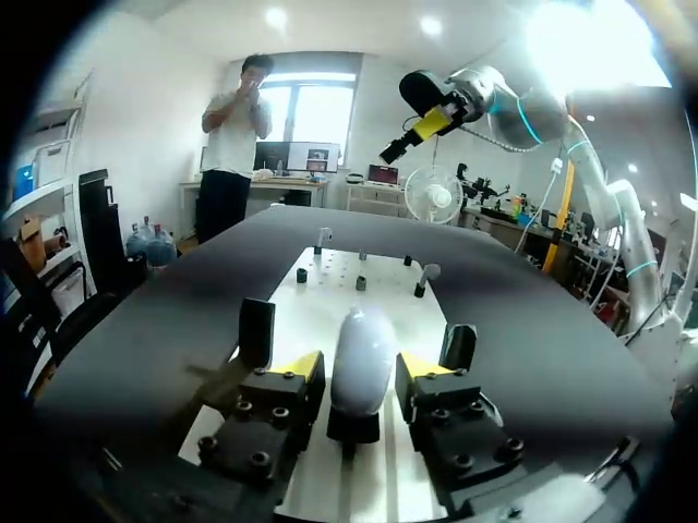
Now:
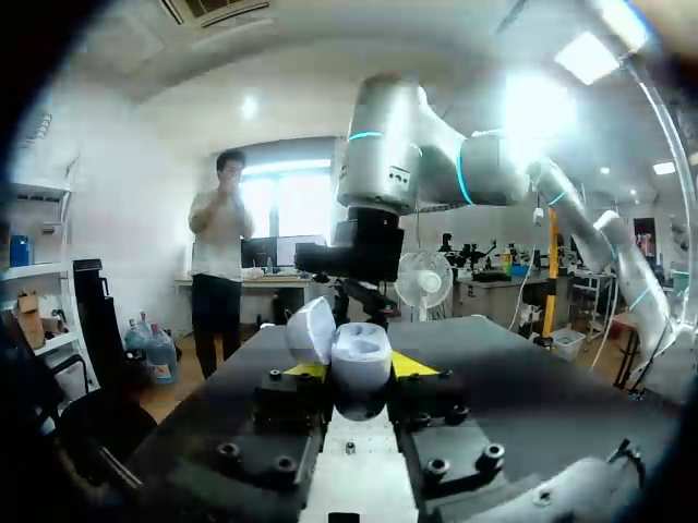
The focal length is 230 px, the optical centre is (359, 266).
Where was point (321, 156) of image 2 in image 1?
[346, 70]
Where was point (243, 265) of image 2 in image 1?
[254, 165]
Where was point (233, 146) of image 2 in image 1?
[255, 54]
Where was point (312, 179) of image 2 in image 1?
[333, 90]
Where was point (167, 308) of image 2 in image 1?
[172, 209]
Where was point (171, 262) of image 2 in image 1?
[179, 165]
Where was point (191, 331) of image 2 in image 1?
[193, 234]
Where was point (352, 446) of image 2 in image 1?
[363, 279]
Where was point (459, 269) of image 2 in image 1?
[469, 200]
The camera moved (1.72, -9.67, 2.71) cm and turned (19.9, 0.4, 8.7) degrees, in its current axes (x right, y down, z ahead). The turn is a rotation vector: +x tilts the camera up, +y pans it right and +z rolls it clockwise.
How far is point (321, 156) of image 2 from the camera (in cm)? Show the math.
Same point in image 1: (346, 70)
Lens distortion: too large to triangulate
Depth by eye ≈ 272.0 cm
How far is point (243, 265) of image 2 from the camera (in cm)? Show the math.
Same point in image 1: (254, 165)
Lens distortion: too large to triangulate
Depth by eye ≈ 232.3 cm
